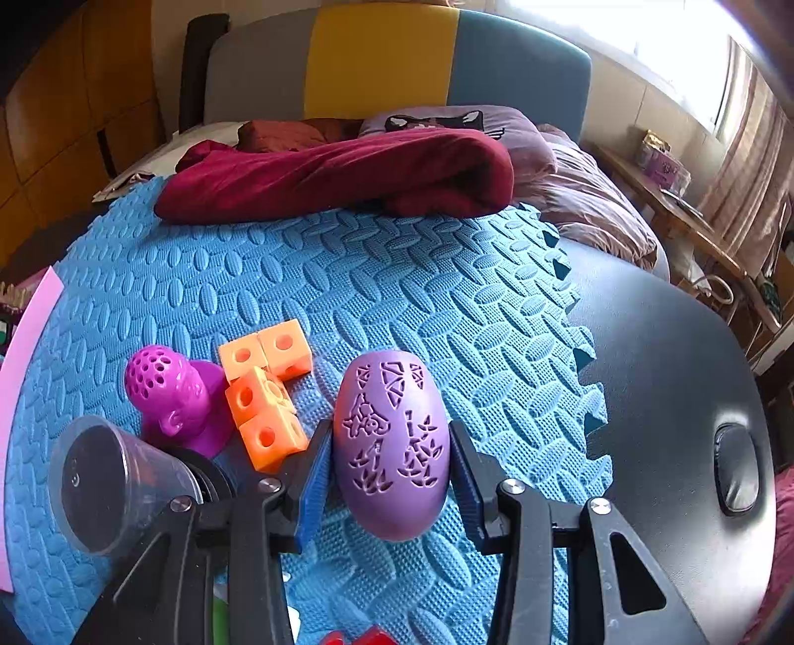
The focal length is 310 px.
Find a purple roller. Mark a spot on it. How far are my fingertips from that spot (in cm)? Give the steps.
Where the fingertips would meet: at (392, 430), depth: about 12.9 cm
Purple roller: at (390, 417), depth: about 10.0 cm
Forward = object depth - fingertip depth = 10.0 - 12.9 = -2.9 cm
Right of the fingertips: about -0.1 cm
Down from the fingertips: about -1.3 cm
Distance = sqrt(forward^2 + right^2 + down^2) = sqrt((-2.9)^2 + (-0.1)^2 + (-1.3)^2) = 3.2 cm
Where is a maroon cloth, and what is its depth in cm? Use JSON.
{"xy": [459, 173], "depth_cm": 18.8}
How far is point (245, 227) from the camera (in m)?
0.214
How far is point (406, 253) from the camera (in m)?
0.205
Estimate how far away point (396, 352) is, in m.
0.118
